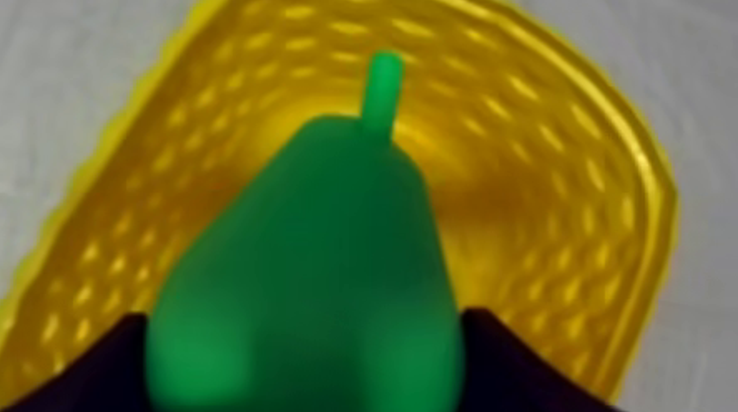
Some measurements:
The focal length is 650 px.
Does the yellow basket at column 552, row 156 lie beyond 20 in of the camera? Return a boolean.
False
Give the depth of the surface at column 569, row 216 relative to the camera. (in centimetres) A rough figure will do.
26 cm.
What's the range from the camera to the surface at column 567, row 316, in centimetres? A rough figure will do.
24 cm.
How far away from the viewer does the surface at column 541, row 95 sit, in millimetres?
242 mm.
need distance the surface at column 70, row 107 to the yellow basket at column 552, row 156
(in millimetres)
224 mm.
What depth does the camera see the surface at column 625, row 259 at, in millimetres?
224 mm.
